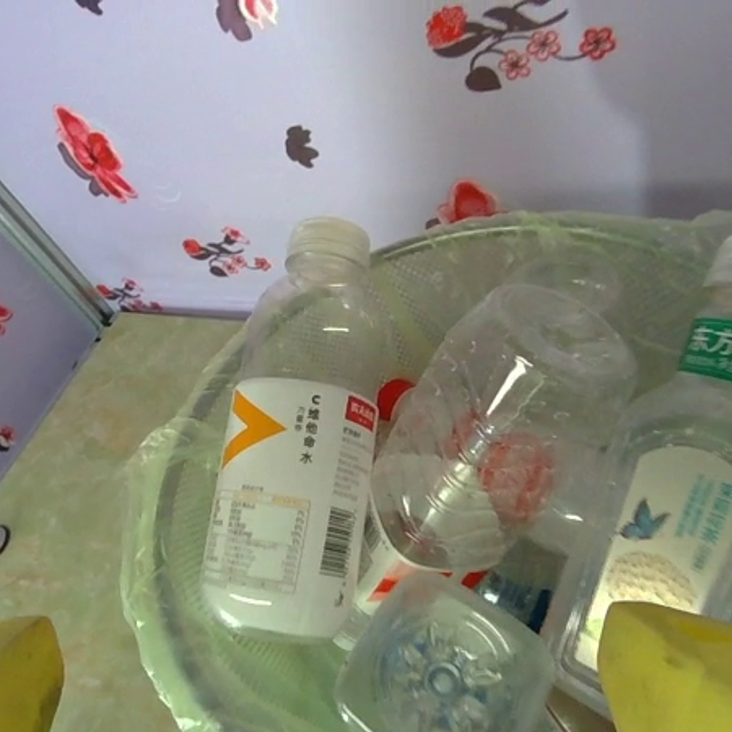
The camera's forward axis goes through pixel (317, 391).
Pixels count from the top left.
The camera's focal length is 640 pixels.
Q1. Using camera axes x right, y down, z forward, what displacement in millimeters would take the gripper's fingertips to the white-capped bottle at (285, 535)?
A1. (-14, 20, 156)

